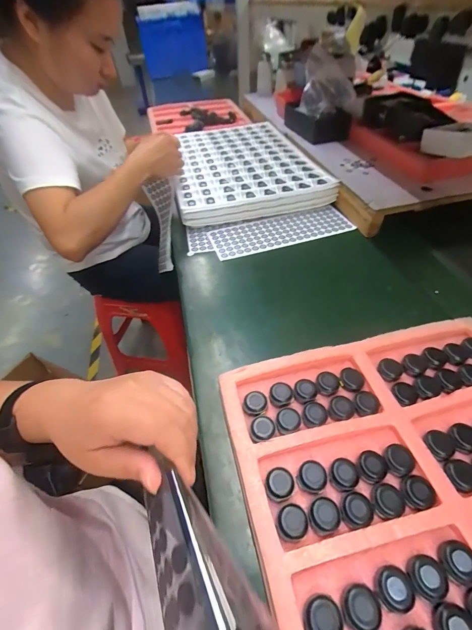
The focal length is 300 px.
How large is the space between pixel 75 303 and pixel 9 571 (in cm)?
159.8

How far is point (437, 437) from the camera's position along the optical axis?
32.6 cm

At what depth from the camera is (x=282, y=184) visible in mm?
678

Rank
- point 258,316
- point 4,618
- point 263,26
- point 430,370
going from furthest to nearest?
point 263,26, point 258,316, point 430,370, point 4,618

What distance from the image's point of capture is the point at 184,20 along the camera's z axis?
1340 millimetres

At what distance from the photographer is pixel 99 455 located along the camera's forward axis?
20.2 cm

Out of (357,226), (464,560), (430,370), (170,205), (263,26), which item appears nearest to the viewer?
(464,560)

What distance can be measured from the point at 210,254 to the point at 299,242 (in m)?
0.184

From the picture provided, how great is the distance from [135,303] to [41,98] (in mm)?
544

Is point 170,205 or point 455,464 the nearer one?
point 455,464

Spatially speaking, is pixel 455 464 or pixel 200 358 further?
pixel 200 358

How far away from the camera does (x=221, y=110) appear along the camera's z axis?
4.041 feet

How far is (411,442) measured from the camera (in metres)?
0.324

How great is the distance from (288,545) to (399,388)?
0.215 metres

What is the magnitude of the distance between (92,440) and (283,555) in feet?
0.650

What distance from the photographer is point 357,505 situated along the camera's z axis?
28.4 cm

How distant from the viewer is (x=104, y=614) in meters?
0.223

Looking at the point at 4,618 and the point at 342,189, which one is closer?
the point at 4,618

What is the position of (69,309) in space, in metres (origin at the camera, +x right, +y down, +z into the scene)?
(-0.887, -0.031, 1.590)

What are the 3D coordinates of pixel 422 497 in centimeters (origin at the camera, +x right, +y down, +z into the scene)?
(18.0, 17.6, 28.8)

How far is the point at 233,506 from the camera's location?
307mm

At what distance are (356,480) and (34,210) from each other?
2.070 feet

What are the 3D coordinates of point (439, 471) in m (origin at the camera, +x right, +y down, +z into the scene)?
(0.207, 0.160, 0.304)
